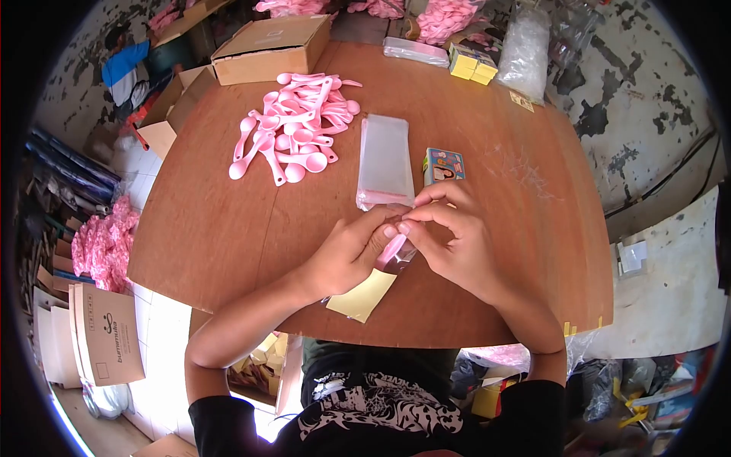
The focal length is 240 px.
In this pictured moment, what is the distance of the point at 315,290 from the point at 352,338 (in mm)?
108

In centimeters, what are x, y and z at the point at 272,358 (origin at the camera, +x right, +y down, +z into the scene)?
(-42.1, 50.2, 80.1)

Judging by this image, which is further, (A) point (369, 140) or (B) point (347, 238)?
(A) point (369, 140)

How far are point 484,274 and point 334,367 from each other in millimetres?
379

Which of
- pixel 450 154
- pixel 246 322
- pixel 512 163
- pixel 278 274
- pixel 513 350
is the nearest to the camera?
pixel 246 322

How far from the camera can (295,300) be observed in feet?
0.794

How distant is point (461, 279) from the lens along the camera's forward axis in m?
0.229

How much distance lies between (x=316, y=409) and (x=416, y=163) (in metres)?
0.485

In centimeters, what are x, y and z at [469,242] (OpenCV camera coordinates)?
(8.9, 0.7, 21.1)

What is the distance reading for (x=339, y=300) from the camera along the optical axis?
30.3cm

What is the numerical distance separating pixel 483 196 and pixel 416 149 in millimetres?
156

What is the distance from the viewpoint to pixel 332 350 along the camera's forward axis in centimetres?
48.0

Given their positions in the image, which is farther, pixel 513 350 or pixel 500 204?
pixel 513 350

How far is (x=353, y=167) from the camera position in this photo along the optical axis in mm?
390

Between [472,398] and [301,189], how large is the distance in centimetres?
140.7

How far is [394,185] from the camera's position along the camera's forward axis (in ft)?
1.202

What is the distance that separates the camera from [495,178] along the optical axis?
0.429 metres

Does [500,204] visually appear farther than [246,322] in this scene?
Yes

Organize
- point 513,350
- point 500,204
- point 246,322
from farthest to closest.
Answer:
point 513,350
point 500,204
point 246,322

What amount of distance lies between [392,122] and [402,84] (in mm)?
192

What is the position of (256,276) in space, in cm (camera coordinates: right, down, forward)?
(-17.6, 6.2, 31.6)

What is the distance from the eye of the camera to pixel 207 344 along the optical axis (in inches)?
8.91

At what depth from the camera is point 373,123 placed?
396mm
